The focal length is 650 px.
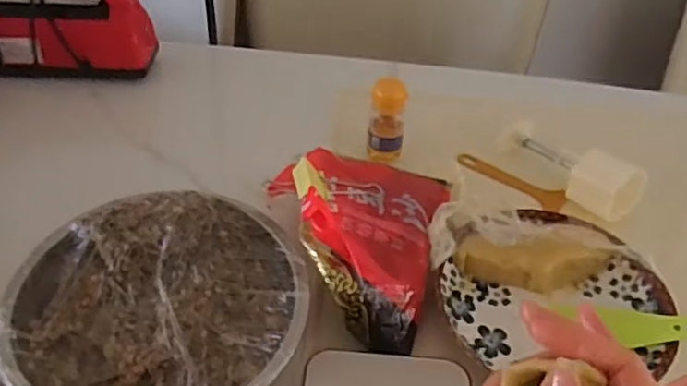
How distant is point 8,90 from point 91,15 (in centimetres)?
12.2

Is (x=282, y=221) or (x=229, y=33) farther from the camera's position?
(x=229, y=33)

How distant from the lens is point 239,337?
473mm

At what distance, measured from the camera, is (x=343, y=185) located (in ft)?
1.815

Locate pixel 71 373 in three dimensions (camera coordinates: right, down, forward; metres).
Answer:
(-0.191, 0.127, 0.454)

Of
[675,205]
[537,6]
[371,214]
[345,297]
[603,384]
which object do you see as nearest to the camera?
[603,384]

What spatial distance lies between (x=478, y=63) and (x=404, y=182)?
1.495 ft

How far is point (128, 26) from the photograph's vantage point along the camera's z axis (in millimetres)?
707

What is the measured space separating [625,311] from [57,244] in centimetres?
46.1

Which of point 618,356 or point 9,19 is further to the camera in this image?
point 9,19

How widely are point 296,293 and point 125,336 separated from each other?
4.99 inches

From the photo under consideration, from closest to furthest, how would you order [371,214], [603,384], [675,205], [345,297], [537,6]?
[603,384] → [345,297] → [371,214] → [675,205] → [537,6]

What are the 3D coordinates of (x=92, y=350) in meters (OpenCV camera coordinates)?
(-0.180, 0.113, 0.463)

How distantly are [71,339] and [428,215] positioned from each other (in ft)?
0.974

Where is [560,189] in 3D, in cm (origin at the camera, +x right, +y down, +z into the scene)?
(22.3, -0.3, 66.2)

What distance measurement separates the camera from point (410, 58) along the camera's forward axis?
99.8 centimetres

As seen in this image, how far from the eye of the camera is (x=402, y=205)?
0.551 meters

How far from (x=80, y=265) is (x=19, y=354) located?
0.076m

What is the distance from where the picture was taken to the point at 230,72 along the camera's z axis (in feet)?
2.925

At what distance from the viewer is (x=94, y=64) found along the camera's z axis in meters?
0.739

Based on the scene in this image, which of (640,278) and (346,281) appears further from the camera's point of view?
(640,278)

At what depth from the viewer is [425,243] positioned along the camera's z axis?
1.764ft

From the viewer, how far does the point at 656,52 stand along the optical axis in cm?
94.0
